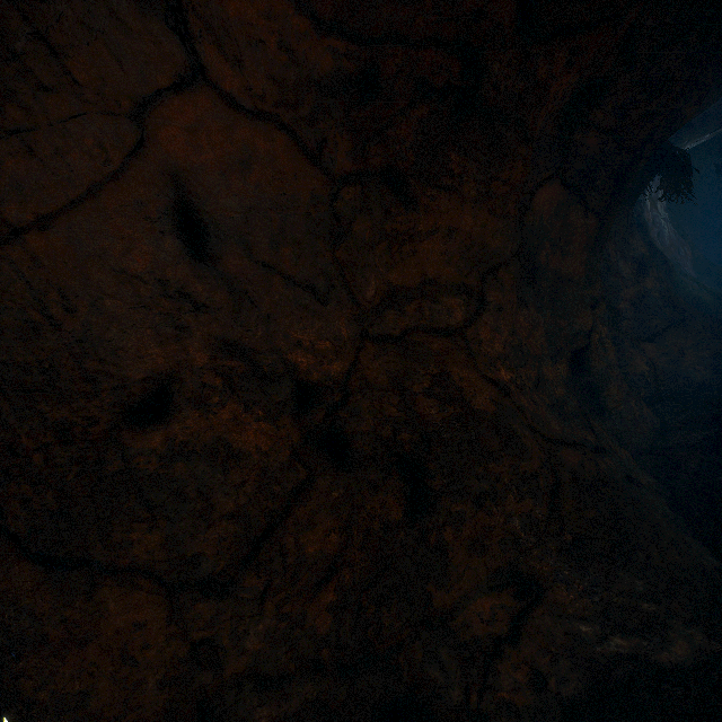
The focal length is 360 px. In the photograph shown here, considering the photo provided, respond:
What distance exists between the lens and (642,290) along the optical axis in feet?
24.7

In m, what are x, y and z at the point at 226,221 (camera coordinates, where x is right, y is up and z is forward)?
(-0.86, 0.89, 2.31)

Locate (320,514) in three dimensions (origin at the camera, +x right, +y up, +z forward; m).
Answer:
(-0.25, -0.96, 2.26)

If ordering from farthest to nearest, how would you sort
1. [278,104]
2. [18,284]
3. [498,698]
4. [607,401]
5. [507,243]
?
[607,401] → [507,243] → [498,698] → [278,104] → [18,284]

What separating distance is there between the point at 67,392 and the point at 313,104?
7.52 ft

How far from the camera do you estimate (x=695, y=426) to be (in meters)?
5.27

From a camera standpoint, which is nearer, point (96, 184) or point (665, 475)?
point (96, 184)

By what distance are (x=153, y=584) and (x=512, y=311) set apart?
4038mm

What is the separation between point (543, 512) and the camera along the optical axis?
3.12 meters

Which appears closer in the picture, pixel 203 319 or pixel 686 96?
pixel 203 319

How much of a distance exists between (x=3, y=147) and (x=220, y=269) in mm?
1060

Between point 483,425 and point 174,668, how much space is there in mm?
2654

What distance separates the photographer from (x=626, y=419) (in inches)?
221

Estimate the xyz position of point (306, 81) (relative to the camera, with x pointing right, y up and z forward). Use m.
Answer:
(-0.35, 1.80, 2.33)

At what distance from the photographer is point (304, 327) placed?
2844 mm

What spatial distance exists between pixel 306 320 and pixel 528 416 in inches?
98.8

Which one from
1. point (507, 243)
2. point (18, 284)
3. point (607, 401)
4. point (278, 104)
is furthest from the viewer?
point (607, 401)

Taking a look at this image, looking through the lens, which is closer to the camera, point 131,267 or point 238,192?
point 131,267

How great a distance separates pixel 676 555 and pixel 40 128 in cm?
501

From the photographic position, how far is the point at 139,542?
1.87 m

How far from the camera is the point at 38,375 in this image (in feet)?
5.72

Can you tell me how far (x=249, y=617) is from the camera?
1.97 meters

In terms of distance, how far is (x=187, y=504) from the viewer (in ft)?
6.59
